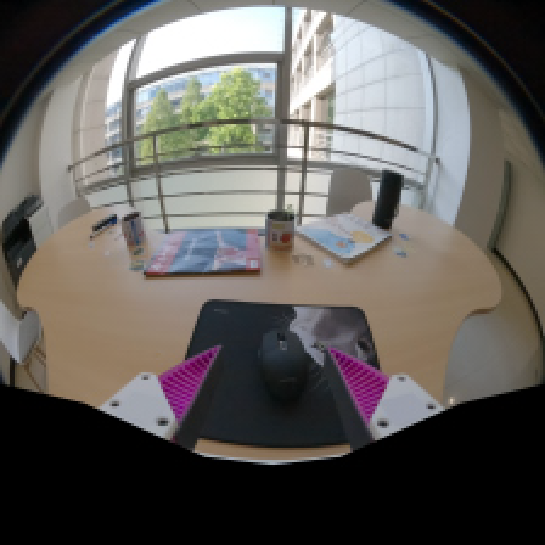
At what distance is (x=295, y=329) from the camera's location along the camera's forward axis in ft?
1.12

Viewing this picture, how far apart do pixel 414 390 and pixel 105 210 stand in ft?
4.27

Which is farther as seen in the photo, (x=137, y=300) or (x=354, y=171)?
(x=354, y=171)

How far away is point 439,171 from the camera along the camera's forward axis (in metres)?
1.44

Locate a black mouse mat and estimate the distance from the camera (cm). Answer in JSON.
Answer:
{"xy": [244, 366], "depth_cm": 28.6}

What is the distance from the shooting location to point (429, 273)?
0.49 metres

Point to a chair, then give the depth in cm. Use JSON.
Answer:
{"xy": [346, 190], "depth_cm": 131.8}

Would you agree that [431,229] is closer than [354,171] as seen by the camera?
Yes

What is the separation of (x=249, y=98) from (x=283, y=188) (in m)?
0.88

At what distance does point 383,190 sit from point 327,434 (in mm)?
720

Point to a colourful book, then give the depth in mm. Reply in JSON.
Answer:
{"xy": [205, 251], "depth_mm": 509}

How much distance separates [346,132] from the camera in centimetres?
143.2

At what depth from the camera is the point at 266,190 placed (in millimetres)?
1742

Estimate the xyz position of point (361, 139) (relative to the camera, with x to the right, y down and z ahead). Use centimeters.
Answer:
(79.6, -118.7, 152.1)

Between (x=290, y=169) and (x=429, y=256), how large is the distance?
141.1cm

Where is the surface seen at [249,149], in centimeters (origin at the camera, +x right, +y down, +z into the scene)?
(-19.9, -103.5, 158.7)

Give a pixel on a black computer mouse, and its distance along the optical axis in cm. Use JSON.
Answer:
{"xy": [285, 366], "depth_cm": 25.1}

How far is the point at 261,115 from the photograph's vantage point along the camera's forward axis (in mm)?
1401

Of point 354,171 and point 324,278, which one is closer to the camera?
point 324,278

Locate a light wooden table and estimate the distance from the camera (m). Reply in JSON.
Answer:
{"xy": [147, 305], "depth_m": 0.367}

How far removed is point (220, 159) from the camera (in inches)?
64.15

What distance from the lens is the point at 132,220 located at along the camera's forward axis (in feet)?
1.65

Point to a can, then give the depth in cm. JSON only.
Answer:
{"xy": [132, 237], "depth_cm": 52.5}
